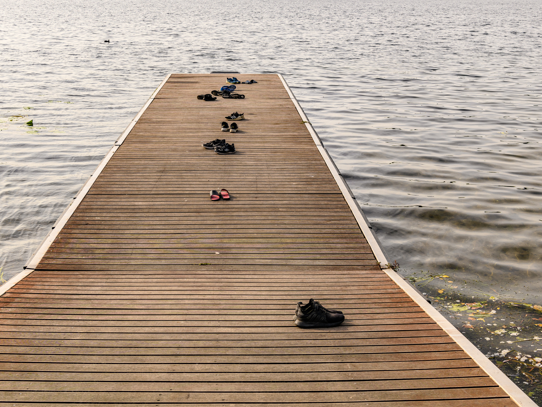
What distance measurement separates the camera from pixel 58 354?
4032 millimetres

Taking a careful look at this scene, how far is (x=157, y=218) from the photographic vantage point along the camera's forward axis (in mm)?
6766

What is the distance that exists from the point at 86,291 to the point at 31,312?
0.61 metres

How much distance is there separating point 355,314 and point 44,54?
100 feet

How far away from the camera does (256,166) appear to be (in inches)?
345

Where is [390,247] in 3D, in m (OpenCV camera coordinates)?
(2.24, 0.81, 8.16)

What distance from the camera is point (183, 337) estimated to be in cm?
431

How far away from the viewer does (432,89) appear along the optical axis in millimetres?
20149

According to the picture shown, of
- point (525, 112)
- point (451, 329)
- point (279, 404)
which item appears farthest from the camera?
point (525, 112)

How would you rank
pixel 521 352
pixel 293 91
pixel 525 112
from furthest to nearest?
pixel 293 91 > pixel 525 112 > pixel 521 352

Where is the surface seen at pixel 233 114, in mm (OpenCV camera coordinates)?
(-989, -2363, 11568)

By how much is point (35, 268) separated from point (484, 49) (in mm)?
33199

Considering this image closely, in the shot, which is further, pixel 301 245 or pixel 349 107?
pixel 349 107

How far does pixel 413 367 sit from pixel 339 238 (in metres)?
2.65

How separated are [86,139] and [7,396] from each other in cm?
1158

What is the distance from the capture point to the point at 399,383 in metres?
3.80

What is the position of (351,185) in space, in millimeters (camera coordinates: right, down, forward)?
(2002, -433, 10797)

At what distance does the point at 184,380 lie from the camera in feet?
12.4

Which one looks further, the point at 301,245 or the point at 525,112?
the point at 525,112

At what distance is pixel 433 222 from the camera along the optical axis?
29.3 feet

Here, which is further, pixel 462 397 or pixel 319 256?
pixel 319 256

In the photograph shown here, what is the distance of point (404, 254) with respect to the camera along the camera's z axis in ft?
26.0

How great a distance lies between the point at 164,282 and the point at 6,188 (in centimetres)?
751
